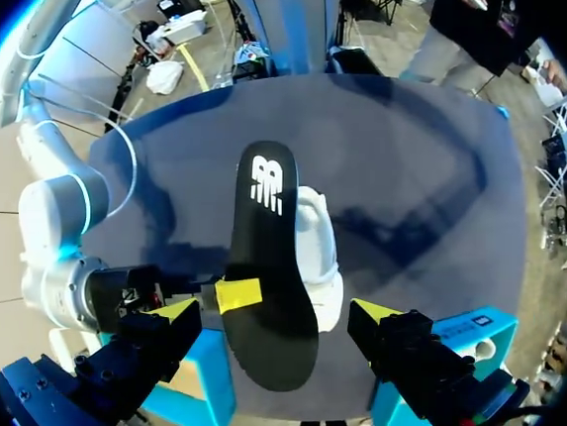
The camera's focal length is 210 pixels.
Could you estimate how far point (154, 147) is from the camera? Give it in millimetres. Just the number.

508

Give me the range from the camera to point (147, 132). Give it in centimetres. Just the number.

52

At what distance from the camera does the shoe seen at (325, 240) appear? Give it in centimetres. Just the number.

34

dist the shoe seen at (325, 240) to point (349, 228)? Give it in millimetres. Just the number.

107

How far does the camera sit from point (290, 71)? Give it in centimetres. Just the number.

78

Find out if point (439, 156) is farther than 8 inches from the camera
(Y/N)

Y.

